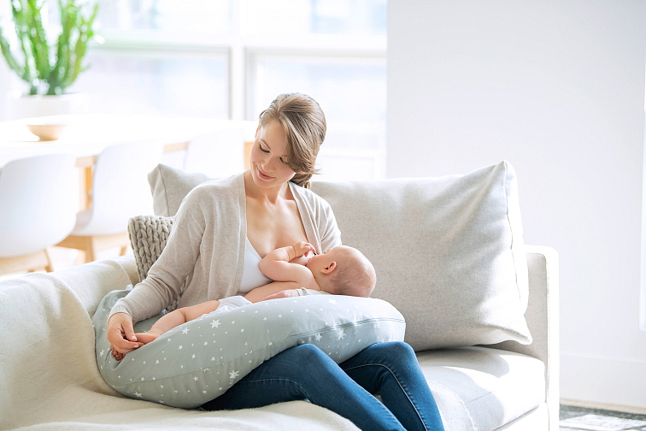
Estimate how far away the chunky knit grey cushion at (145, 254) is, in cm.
305.1
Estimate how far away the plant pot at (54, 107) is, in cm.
630.3
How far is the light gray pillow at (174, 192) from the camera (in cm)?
319.4
